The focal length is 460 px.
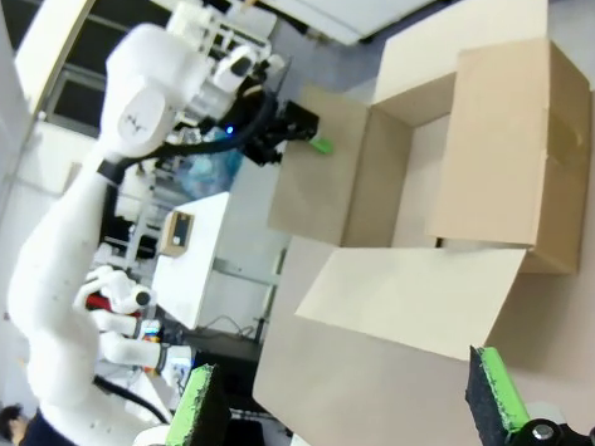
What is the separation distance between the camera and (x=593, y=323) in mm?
399

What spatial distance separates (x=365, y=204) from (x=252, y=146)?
0.658 feet

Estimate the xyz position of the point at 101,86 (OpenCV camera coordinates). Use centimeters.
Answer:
(-235.5, -166.9, 502.5)

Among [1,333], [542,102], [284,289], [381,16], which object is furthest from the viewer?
[1,333]

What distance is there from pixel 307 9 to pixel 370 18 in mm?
394

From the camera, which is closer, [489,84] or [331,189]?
[489,84]

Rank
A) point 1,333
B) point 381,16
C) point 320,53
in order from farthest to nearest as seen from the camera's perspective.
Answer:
point 1,333
point 320,53
point 381,16

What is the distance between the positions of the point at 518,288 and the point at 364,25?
2.598 meters

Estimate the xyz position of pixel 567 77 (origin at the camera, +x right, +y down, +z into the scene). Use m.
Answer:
(0.302, -0.173, 0.441)

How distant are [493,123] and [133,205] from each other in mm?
4863

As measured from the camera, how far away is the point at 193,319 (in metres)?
1.708

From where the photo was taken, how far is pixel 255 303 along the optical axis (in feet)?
9.399

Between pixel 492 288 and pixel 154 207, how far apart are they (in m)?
4.744

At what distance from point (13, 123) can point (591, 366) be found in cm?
478.5

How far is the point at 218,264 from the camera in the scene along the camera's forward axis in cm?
181.3

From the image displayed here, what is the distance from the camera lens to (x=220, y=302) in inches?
114.50

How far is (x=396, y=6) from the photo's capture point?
7.912 ft

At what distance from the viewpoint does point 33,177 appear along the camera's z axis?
14.935 ft

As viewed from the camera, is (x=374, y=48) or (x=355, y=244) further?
(x=374, y=48)

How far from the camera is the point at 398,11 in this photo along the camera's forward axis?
2.455m

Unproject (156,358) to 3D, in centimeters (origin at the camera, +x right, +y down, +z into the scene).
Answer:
(-58.7, 54.8, 177.7)

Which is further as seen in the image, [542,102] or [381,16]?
[381,16]

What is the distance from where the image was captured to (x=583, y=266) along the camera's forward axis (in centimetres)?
43.1
